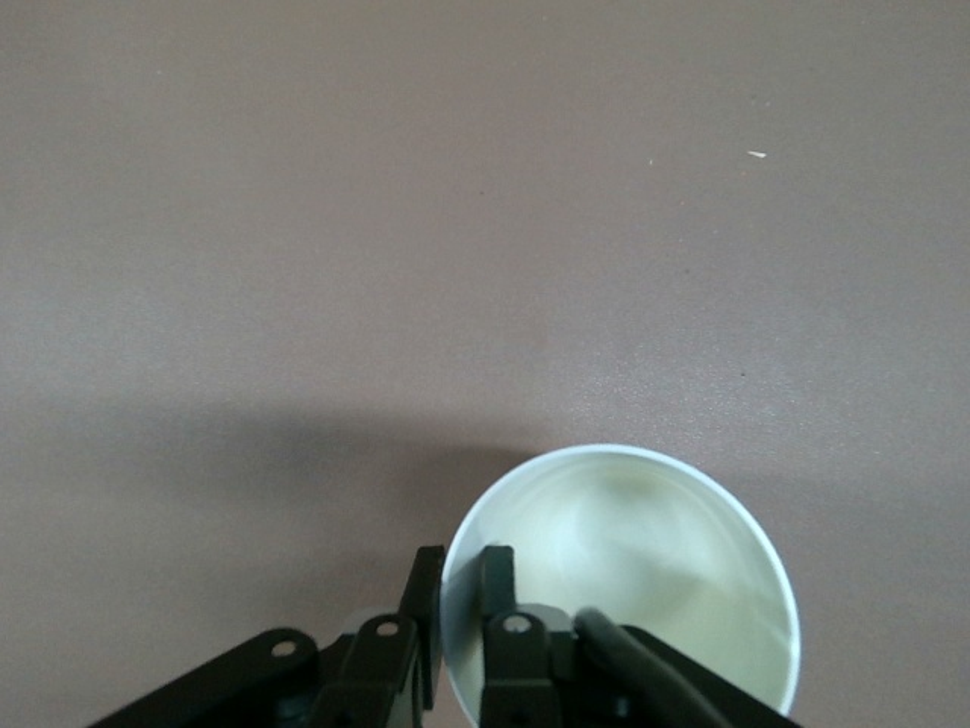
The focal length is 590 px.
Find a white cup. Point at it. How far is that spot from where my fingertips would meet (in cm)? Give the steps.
Where the fingertips would meet: pixel (450, 580), depth ≈ 16.4 cm
White cup: pixel (622, 530), depth ≈ 19.2 cm
Forward = object depth − fingertip depth = 19.2 − 16.4 = 2.8 cm
Right of the fingertips ≈ 5.4 cm
Down from the fingertips ≈ -0.6 cm
Straight-line distance = √(forward² + right² + down²) = √(2.8² + 5.4² + (-0.6)²) = 6.1 cm
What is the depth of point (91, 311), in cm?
22.8
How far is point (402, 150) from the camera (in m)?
0.228
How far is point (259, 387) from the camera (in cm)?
22.1
